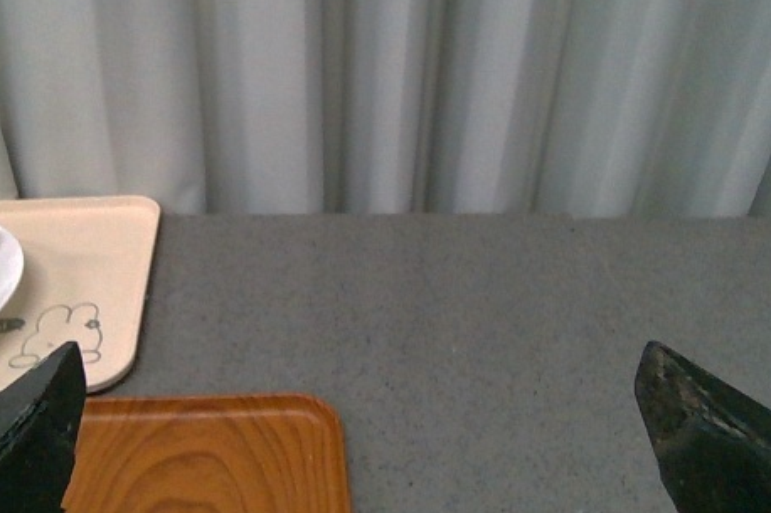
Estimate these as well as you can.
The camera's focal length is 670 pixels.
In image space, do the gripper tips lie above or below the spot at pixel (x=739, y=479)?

above

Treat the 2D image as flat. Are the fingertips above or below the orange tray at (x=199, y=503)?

above

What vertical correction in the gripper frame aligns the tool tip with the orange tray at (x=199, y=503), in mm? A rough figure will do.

down 279 mm

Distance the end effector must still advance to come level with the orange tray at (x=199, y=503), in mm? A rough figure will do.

178 mm

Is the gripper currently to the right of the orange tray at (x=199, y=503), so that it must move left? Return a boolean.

true

